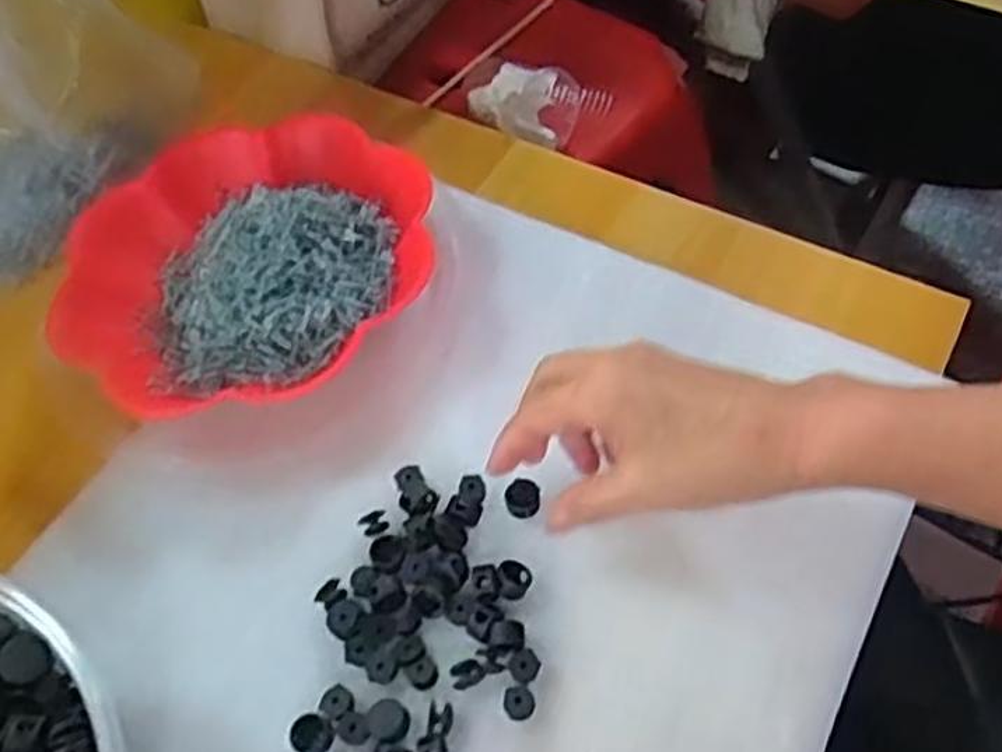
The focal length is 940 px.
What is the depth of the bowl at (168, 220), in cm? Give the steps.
Endpoints: (64, 268), (434, 268)
Actual size ≈ 21.5 cm
Apparent size = 434 - 64 = 370 px
Distance = focal length × actual size / apparent size = 940 × 21.5 / 370 = 54.6 cm
